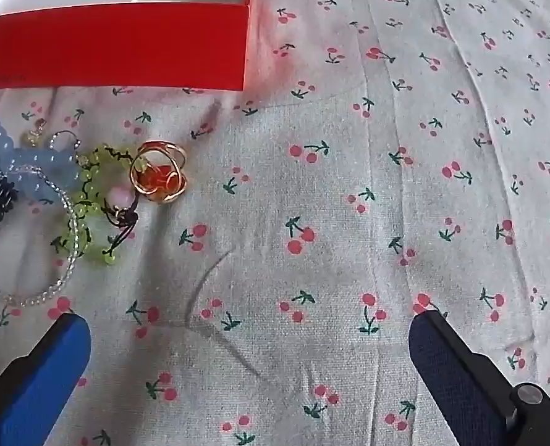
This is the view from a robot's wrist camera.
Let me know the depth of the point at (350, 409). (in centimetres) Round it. Approximately 13 centimetres.
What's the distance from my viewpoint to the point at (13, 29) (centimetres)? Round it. Approximately 14 centimetres.
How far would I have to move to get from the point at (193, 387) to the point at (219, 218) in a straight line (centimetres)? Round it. Approximately 7 centimetres.
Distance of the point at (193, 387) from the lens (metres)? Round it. Approximately 0.12 metres.
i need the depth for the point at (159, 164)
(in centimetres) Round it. Approximately 17 centimetres.
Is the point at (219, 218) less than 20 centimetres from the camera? Yes.
